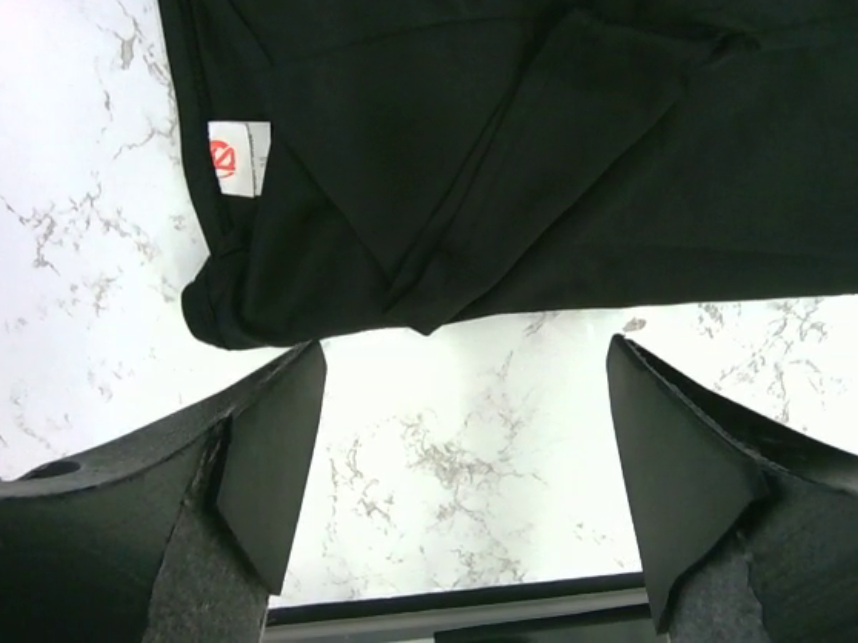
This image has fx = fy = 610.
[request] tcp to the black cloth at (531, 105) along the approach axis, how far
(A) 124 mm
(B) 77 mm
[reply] A
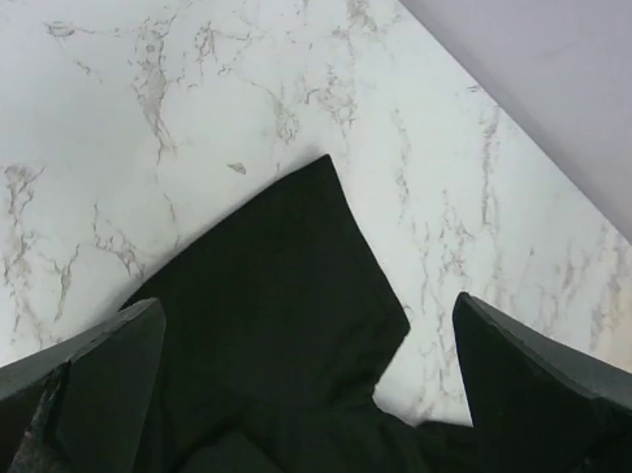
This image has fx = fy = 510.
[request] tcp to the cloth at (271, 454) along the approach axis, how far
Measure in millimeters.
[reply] 18 mm
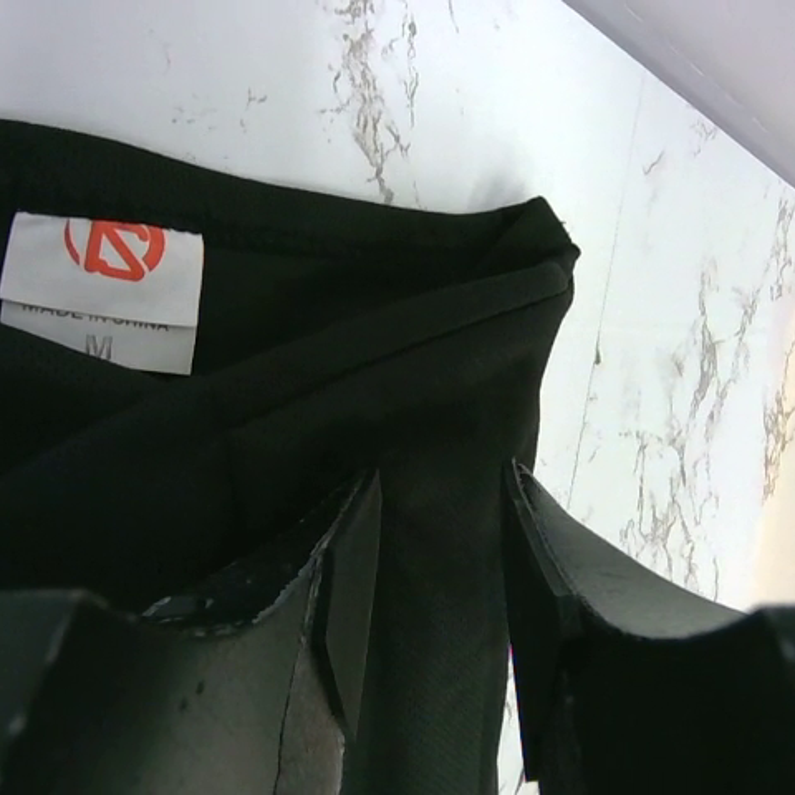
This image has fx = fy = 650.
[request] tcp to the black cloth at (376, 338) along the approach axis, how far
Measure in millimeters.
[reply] 17 mm
